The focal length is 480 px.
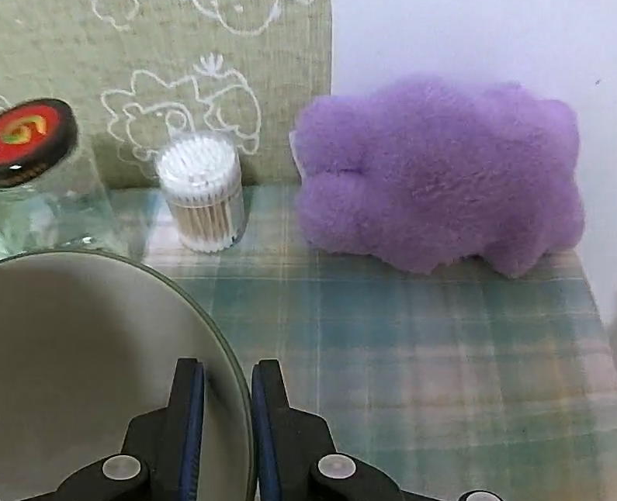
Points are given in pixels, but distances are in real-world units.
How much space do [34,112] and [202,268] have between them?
0.164 metres

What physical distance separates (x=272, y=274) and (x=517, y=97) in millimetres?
220

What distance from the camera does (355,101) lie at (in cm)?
31.8

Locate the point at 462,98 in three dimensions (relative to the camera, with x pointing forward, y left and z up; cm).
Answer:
(29.7, -10.5, 10.0)

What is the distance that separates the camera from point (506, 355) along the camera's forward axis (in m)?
0.304

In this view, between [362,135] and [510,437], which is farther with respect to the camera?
[362,135]

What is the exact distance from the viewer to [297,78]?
1.093 feet

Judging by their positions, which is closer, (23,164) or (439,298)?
(23,164)

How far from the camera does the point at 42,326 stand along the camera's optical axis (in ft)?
0.443

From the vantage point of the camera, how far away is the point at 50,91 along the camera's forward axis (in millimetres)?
323

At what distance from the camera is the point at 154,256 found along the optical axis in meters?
0.351

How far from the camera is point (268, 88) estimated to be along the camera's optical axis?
0.339 metres

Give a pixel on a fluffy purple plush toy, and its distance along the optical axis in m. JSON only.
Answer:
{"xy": [445, 181], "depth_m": 0.297}

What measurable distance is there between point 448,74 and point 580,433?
26.7 centimetres

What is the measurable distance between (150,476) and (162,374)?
0.058m

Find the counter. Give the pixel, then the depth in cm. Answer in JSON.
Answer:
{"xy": [422, 382], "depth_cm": 29.3}

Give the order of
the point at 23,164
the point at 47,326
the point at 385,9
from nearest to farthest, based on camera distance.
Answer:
the point at 47,326, the point at 23,164, the point at 385,9

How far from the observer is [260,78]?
332 mm

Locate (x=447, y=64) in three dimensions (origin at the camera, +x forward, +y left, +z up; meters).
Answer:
(0.324, -0.106, 0.134)
